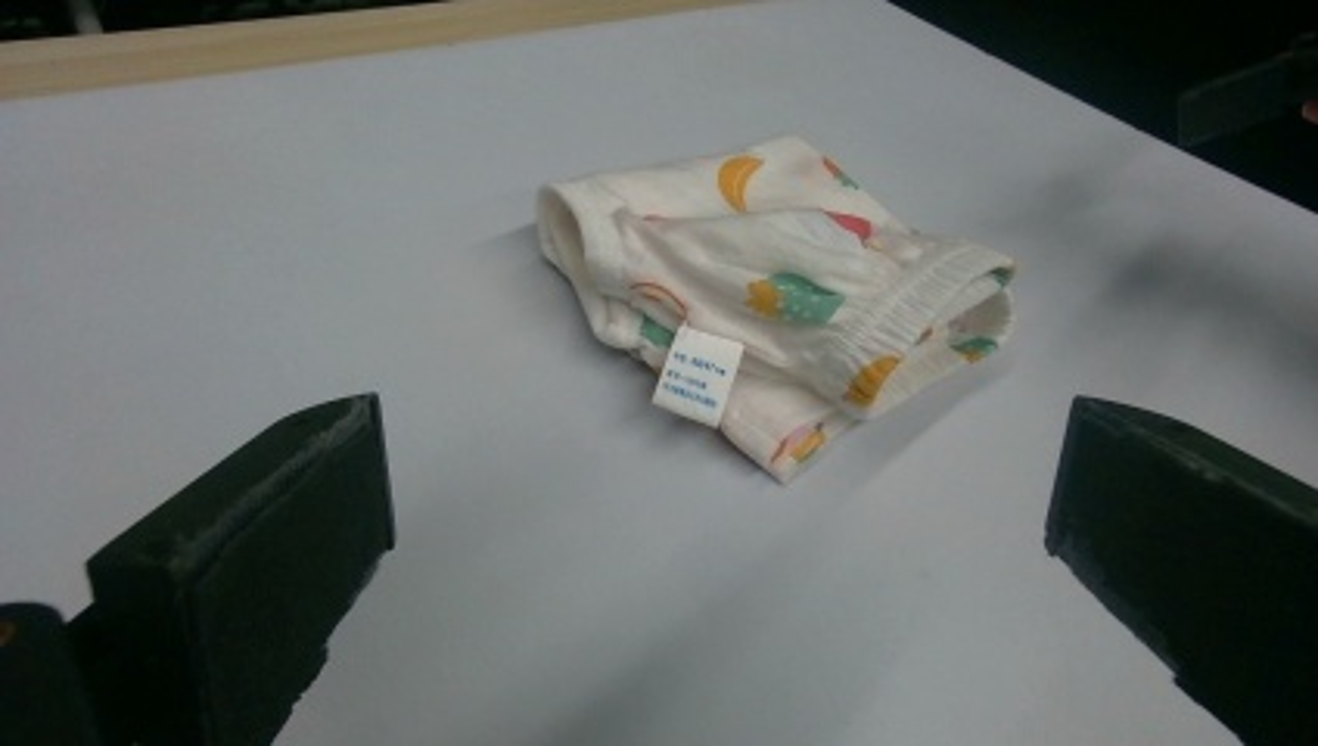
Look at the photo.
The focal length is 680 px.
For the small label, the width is 2 cm.
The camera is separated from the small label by 21 cm.
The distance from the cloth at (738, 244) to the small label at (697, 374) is 4 cm.
